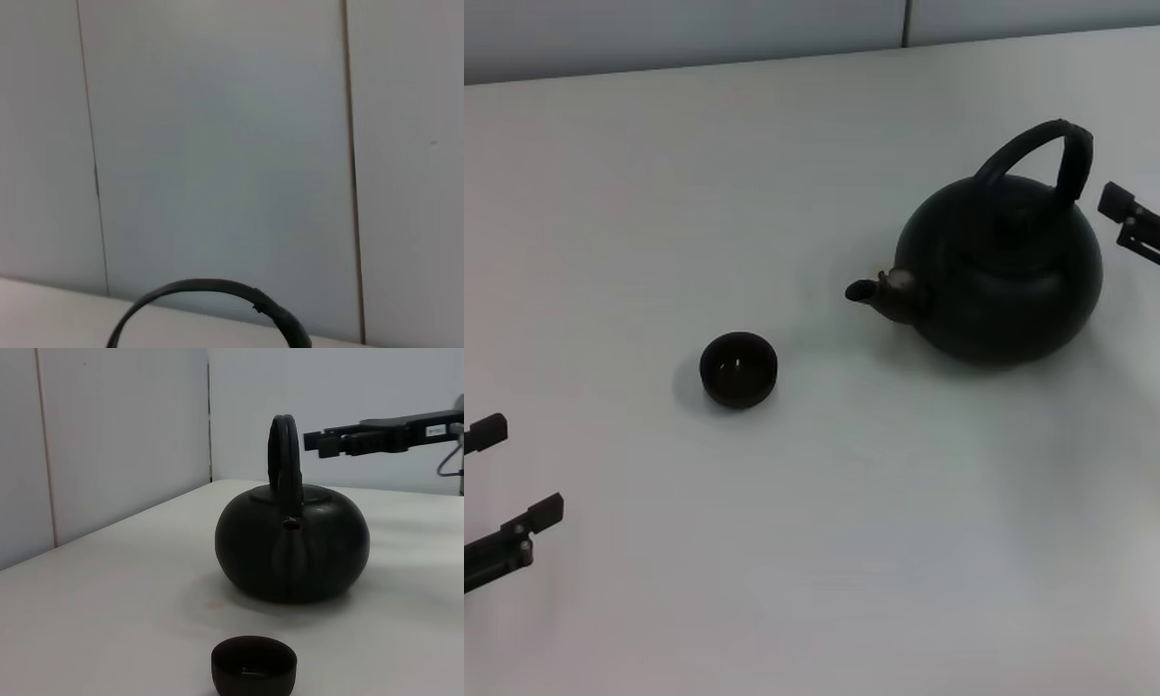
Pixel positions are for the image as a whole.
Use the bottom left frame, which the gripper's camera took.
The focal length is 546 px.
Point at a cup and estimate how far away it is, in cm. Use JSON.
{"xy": [253, 670], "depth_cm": 35.0}
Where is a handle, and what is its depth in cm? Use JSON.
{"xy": [285, 460], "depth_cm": 43.2}
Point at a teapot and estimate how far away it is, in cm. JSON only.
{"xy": [291, 541], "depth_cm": 42.7}
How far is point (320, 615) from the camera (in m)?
0.45
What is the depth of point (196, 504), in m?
0.82
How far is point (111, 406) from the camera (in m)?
0.72
